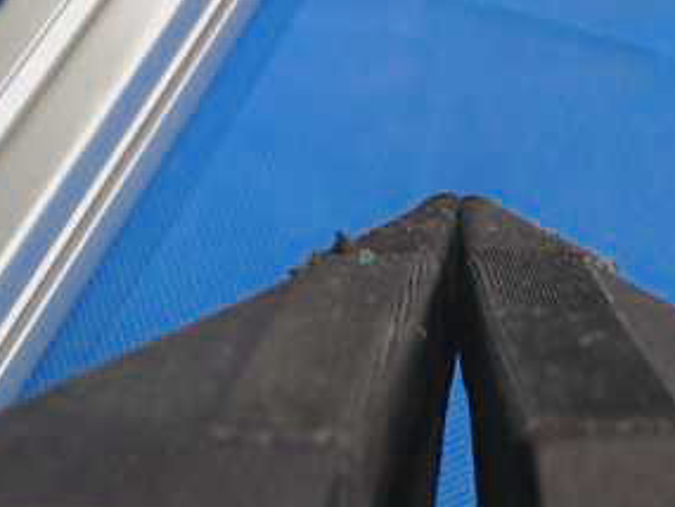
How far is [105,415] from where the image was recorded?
0.083 metres

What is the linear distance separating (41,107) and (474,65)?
0.086m

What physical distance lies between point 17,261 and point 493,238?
12.4 cm

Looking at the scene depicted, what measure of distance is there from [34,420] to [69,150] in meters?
0.172

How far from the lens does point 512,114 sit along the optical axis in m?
0.287

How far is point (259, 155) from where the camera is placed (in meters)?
0.282

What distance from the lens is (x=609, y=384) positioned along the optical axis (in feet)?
0.288

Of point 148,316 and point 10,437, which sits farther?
point 148,316

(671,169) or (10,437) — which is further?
(671,169)

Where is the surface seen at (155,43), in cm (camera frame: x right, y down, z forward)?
(-3.2, -3.7, 26.5)

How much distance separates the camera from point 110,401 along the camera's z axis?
86 mm

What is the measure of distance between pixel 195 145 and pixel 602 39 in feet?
0.275

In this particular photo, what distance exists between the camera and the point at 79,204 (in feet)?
0.834

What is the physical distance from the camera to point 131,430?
3.19 inches

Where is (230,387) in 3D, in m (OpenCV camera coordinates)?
(-0.006, 0.008, 0.089)

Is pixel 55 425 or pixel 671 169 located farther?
pixel 671 169

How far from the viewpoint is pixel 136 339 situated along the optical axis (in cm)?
25.9

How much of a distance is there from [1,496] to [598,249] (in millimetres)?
205

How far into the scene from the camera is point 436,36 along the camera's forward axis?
299 mm

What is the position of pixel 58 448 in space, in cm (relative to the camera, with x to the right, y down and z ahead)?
(-1.4, 1.0, 7.7)

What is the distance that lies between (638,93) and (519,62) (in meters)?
0.024
